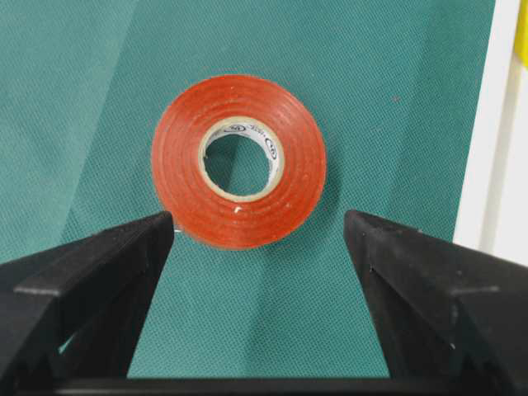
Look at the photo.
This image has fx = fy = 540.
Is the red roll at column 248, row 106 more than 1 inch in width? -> Yes.
